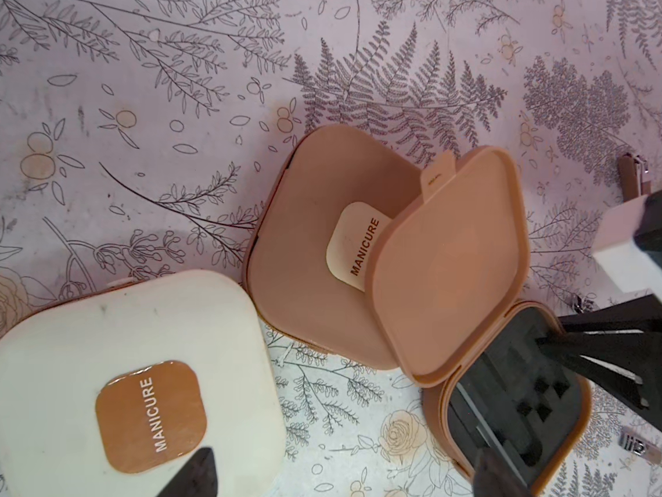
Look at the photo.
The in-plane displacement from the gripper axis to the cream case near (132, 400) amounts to 0.091 metres left and 0.040 metres down.
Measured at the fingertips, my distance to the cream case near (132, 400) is 0.113 metres.
